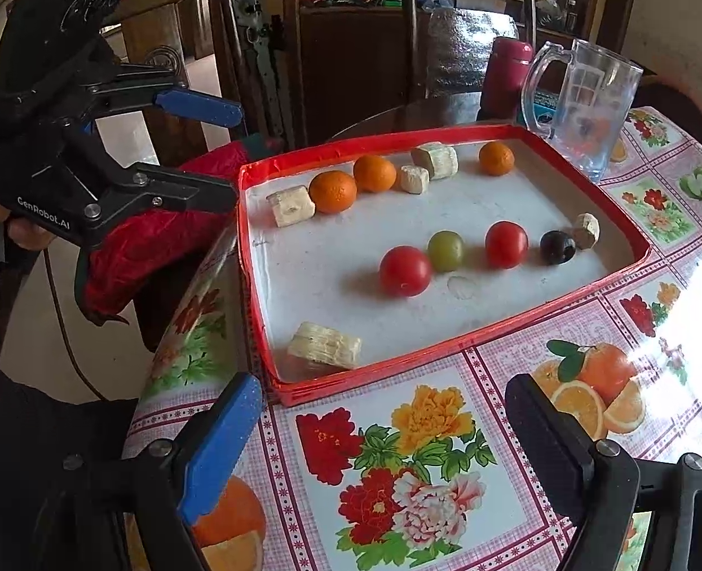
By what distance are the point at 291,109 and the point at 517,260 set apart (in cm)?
121.1

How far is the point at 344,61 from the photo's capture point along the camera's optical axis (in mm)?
1033

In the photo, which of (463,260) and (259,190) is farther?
(259,190)

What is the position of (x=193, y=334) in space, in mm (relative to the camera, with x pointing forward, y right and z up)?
(211, -104, -32)

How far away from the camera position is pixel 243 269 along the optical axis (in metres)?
0.199

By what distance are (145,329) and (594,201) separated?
2.169 ft

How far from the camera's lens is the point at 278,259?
244mm

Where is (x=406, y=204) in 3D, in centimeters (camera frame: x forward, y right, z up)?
(27.7, 4.5, 6.6)

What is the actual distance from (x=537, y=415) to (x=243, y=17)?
1286mm

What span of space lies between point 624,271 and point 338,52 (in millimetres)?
1168

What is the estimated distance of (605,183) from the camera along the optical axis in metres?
0.311

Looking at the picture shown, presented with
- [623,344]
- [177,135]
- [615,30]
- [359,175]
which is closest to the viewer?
[623,344]

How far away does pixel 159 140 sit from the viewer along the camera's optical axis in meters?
0.644

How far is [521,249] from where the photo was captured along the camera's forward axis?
8.42 inches

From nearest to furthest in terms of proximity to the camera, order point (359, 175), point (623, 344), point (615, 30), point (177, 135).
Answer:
point (623, 344) → point (359, 175) → point (177, 135) → point (615, 30)

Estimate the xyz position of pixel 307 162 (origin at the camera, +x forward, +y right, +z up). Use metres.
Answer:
(0.293, -0.040, 0.109)

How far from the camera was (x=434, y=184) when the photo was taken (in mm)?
294

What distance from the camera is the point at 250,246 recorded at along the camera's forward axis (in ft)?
0.829

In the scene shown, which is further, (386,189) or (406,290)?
(386,189)

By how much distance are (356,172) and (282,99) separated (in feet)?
3.575

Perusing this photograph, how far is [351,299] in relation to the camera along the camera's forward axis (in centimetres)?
22.0

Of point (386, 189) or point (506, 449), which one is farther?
point (386, 189)

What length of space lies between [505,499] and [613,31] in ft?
6.339
